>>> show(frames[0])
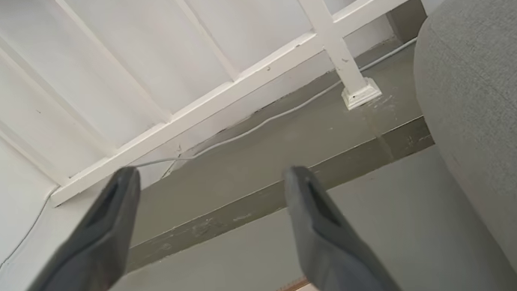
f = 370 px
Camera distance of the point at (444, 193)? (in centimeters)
64.6 centimetres
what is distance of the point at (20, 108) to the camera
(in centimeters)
90.1 centimetres
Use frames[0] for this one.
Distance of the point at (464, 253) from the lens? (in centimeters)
56.1 centimetres
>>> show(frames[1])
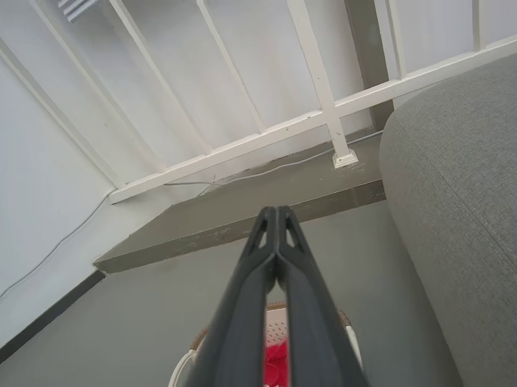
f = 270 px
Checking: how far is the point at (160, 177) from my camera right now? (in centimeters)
93.0 centimetres
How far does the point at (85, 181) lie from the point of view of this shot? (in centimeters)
95.5 centimetres
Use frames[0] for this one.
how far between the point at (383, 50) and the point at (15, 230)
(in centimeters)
107.6 centimetres
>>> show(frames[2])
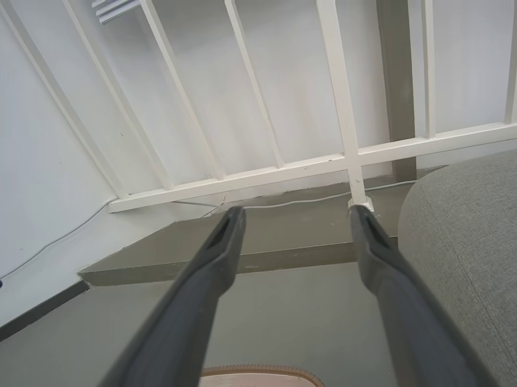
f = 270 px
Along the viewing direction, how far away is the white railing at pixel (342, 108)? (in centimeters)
63.7 centimetres
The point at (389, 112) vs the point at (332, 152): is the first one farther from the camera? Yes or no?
no
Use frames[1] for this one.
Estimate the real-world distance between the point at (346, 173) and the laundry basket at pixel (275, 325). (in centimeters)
48.7 centimetres
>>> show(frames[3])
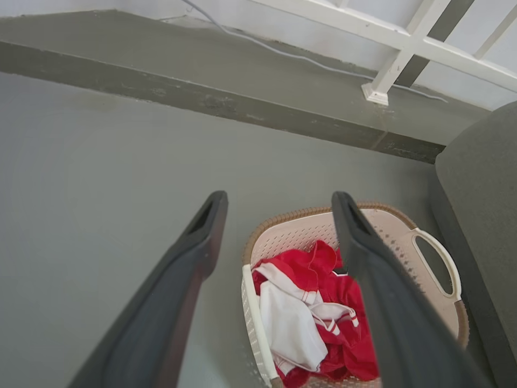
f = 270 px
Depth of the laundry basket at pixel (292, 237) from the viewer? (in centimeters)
40.8 centimetres
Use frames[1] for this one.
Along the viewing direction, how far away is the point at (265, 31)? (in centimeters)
85.8 centimetres
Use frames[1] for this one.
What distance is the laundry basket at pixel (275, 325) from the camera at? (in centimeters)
46.1 centimetres
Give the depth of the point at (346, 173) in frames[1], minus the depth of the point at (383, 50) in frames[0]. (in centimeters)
-16.1 centimetres
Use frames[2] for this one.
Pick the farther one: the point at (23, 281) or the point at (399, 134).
the point at (23, 281)
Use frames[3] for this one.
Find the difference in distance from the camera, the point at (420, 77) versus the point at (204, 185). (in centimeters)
34.5 centimetres
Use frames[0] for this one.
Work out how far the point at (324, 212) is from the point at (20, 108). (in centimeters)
104.3 centimetres
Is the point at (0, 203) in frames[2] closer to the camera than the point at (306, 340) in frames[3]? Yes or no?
no
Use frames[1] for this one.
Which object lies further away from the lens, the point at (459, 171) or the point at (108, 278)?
the point at (108, 278)
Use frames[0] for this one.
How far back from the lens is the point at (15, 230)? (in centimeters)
93.2 centimetres
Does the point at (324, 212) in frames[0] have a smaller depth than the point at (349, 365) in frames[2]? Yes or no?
yes
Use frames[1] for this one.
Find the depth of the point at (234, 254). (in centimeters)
82.8 centimetres
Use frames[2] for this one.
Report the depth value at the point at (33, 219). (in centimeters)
90.2 centimetres
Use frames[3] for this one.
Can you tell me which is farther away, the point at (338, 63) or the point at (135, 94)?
the point at (338, 63)
